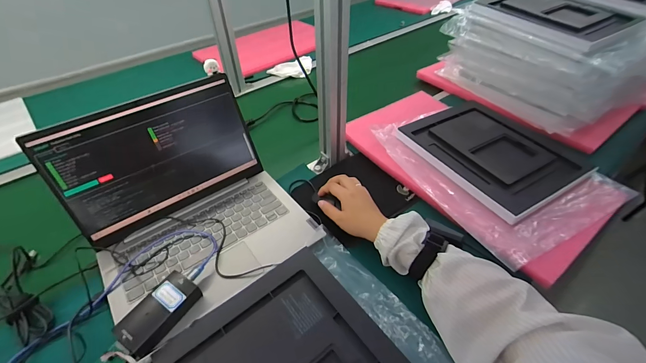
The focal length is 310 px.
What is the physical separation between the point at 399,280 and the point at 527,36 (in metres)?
0.613

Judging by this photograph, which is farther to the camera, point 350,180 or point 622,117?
point 622,117

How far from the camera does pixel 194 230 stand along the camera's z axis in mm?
544

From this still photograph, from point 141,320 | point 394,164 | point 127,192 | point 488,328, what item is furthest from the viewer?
point 394,164

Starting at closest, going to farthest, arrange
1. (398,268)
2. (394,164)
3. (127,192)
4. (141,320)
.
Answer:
(141,320) < (398,268) < (127,192) < (394,164)

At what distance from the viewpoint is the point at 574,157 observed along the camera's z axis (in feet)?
1.795

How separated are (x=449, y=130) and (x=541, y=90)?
216 millimetres

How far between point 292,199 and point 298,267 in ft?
0.525

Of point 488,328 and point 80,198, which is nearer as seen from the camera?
point 488,328

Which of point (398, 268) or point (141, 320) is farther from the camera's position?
point (398, 268)

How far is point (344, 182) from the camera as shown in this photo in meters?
0.557

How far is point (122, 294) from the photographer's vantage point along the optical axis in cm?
46.4

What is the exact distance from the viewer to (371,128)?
27.59 inches

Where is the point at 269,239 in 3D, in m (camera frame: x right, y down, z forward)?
(-0.092, 0.099, 0.531)

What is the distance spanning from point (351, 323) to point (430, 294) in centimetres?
11.5

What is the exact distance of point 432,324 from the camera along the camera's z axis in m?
0.424

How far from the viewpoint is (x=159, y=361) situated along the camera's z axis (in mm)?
386

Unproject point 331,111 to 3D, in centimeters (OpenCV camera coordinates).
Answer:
(1.6, -13.1, 57.6)

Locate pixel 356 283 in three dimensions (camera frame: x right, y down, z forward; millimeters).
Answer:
(52, 156, 474)

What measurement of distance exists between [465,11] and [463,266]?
2.372ft

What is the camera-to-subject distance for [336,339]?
0.393 metres

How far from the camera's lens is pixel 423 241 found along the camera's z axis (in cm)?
45.5

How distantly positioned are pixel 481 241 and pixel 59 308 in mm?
654
